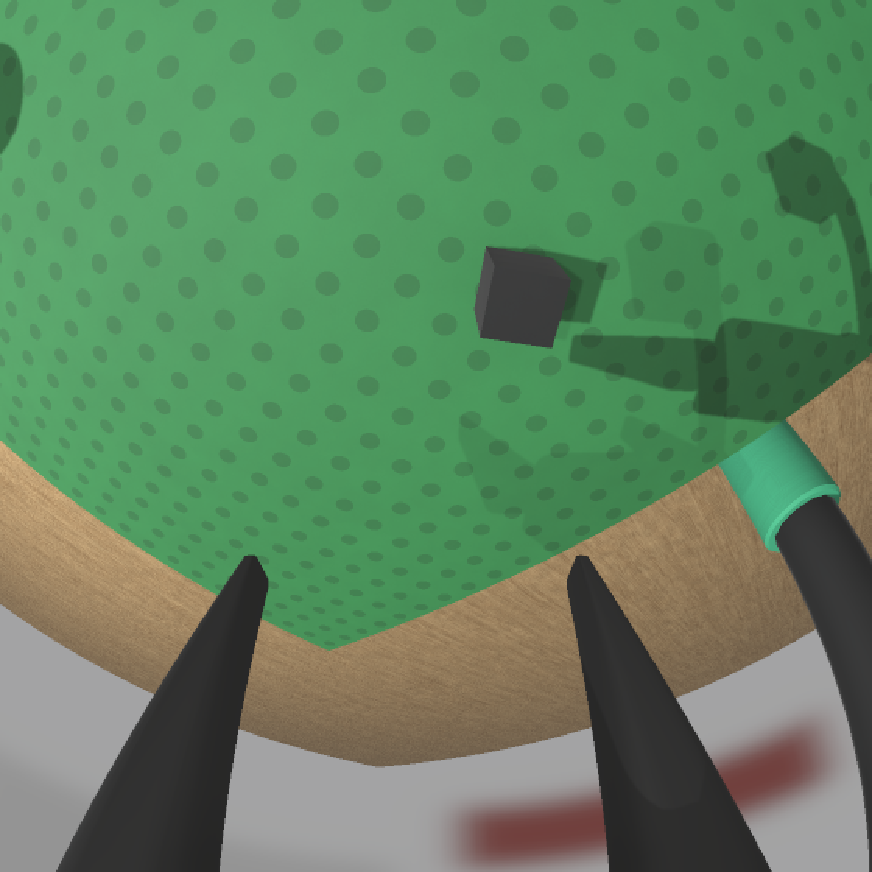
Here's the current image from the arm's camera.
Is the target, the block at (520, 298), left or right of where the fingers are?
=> right
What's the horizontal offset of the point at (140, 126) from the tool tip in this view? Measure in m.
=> left by 0.136 m
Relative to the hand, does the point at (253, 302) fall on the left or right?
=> left
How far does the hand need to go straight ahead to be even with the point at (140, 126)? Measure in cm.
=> 14.3 cm
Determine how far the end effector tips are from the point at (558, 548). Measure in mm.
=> 250 mm
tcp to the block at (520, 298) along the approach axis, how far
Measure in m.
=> 0.108 m
